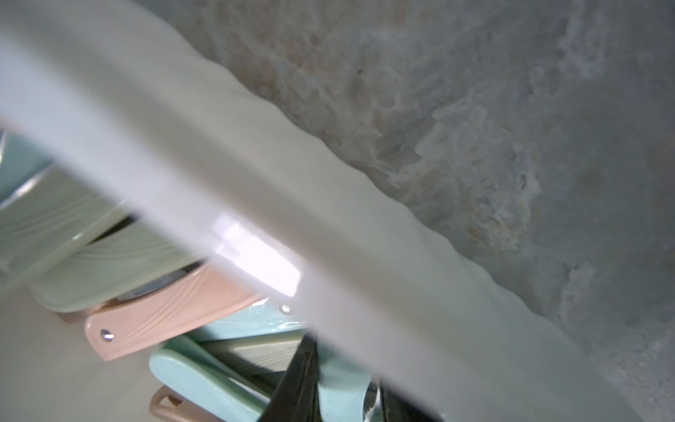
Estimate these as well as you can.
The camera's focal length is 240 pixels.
Looking at this photo, what's the depth of the light blue fruit knife seen at column 347, row 402?
(a) 19.1 centimetres
(b) 4.8 centimetres
(c) 2.4 centimetres
(d) 9.6 centimetres

d

Looking at this photo, what's the depth of pixel column 359, row 150?
(a) 7.9 centimetres
(b) 15.7 centimetres

a

Looking at this photo, what's the depth of pixel column 95, row 228?
(a) 13.6 centimetres
(b) 8.3 centimetres

b

Looking at this photo, what's the depth of pixel column 535, row 27?
(a) 9.4 centimetres
(b) 6.3 centimetres

b

Looking at this photo, what's the depth of pixel column 311, row 25?
(a) 1.0 centimetres
(b) 6.8 centimetres
(c) 1.9 centimetres
(d) 3.6 centimetres

b

